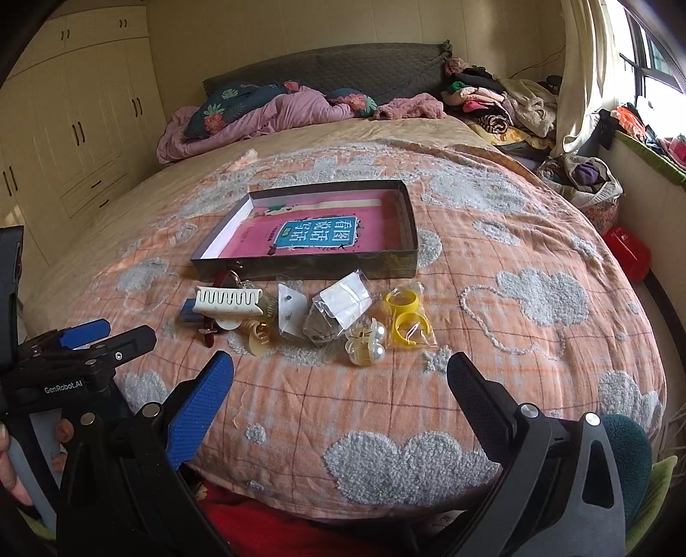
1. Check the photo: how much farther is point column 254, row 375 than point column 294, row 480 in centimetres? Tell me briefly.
Point column 254, row 375 sits 5.4 cm further back.
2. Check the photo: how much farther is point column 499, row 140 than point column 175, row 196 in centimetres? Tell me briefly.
Point column 499, row 140 sits 48.9 cm further back.
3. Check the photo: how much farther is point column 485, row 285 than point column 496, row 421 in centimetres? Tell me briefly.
Point column 485, row 285 sits 21.0 cm further back.
